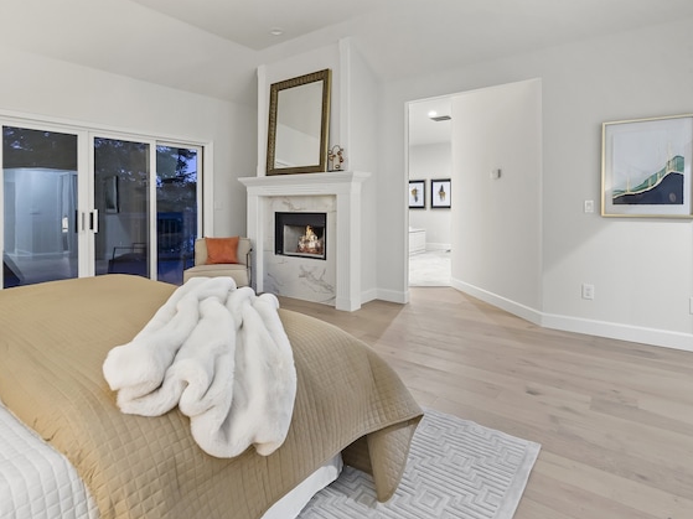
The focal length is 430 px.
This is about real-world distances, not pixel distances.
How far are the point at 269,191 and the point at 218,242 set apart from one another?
87 centimetres

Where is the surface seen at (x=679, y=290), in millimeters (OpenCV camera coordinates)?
(2590, 241, 3440)

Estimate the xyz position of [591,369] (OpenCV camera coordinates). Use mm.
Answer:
(1673, 754, 2995)

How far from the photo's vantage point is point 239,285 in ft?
15.6

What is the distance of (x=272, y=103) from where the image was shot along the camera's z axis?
5.06 m

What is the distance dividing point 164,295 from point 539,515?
1.86 m

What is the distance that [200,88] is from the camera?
204 inches

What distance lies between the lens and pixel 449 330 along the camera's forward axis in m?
3.94

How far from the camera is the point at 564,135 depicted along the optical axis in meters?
3.85

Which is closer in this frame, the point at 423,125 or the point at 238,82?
the point at 238,82

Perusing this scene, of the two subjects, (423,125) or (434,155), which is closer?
(423,125)

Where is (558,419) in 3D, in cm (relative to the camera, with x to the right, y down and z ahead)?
(111, 84, 229)

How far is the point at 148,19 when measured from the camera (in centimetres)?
393

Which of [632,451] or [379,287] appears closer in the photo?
[632,451]

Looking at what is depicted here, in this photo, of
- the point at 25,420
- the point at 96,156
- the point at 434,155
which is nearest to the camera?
the point at 25,420

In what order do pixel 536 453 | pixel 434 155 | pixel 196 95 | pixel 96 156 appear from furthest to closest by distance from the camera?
pixel 434 155 → pixel 196 95 → pixel 96 156 → pixel 536 453

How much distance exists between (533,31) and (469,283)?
2910 millimetres

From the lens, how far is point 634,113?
3.53 meters

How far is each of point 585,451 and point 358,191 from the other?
3238mm

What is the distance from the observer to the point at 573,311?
391 centimetres

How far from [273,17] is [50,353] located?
3.89 meters

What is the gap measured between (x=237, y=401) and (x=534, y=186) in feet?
12.7

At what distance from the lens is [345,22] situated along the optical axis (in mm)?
4262
